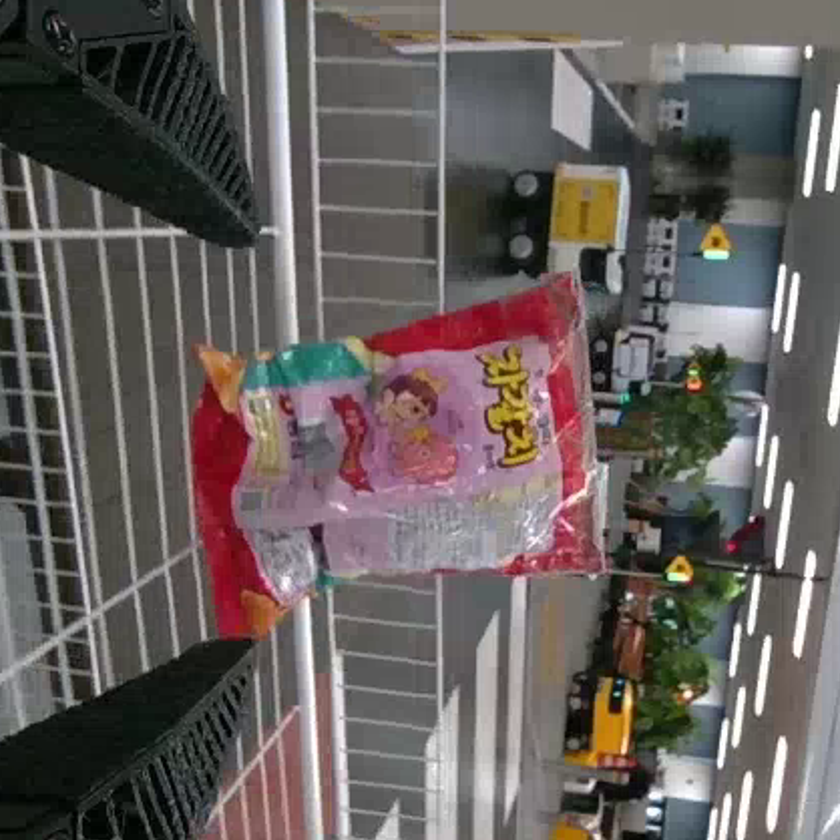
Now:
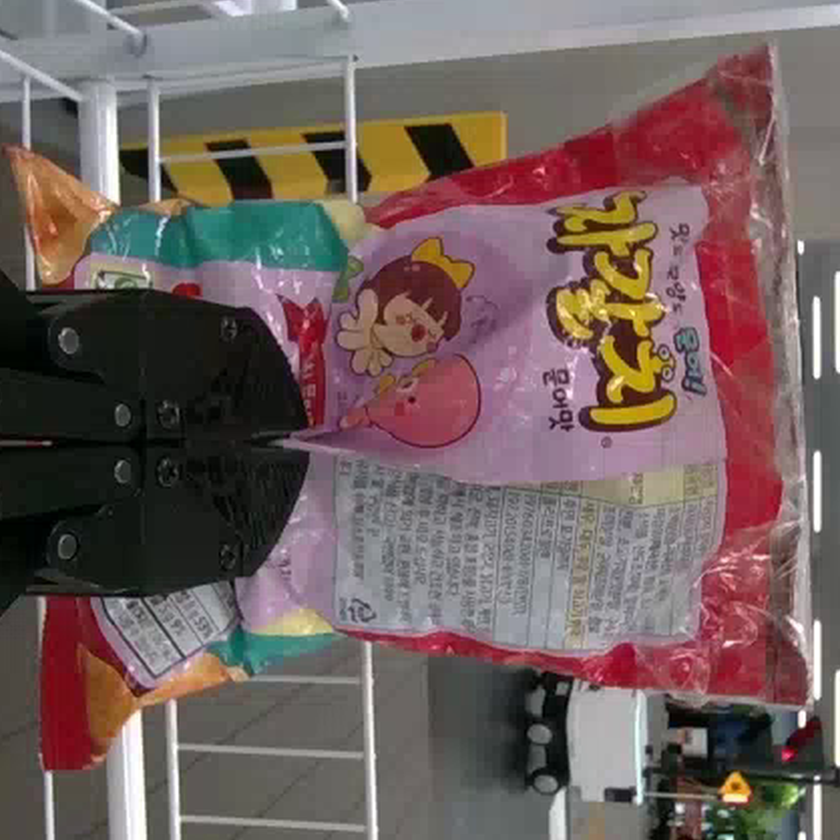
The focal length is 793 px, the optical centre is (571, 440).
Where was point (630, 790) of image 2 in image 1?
hidden
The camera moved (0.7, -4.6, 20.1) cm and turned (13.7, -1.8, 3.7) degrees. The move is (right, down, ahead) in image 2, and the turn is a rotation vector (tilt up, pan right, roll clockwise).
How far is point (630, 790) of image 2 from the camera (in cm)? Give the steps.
Match in image 1: hidden, so can't triangulate
Estimated depth: about 451.2 cm
